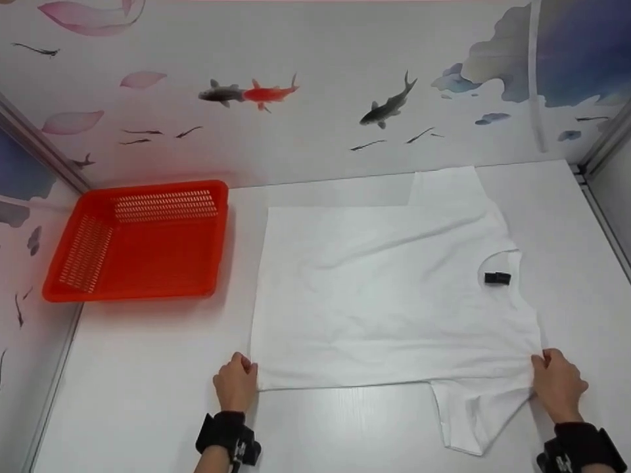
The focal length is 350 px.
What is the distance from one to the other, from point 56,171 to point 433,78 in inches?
32.19

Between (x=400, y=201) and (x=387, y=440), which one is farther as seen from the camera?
(x=400, y=201)

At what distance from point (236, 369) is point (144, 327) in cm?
26.0

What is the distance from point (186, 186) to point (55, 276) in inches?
12.29

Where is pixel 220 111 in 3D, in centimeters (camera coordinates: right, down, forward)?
(-19.2, -25.3, 70.2)

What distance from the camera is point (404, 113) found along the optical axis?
2.331ft

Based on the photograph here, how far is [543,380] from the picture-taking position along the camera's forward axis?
0.545m

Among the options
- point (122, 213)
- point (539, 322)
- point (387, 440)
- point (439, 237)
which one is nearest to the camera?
point (387, 440)

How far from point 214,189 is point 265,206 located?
13.5cm

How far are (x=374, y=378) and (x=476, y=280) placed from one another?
275 mm

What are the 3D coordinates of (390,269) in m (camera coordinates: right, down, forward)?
(0.153, 0.067, 0.718)

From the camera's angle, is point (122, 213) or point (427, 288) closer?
point (427, 288)

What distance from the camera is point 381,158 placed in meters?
0.801

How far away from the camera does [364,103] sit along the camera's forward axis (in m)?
0.689

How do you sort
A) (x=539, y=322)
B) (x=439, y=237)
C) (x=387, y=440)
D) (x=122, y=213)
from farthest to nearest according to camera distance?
(x=122, y=213) > (x=439, y=237) > (x=539, y=322) > (x=387, y=440)

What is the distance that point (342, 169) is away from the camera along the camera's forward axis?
81.1 centimetres

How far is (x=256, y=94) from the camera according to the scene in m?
0.659

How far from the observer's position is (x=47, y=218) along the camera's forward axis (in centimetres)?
74.0

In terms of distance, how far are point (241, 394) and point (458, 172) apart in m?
0.674

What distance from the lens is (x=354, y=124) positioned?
0.727 meters

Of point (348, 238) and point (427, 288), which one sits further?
point (348, 238)

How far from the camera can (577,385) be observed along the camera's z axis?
0.540 metres

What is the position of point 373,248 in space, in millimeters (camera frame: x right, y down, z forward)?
(123, 26, 741)
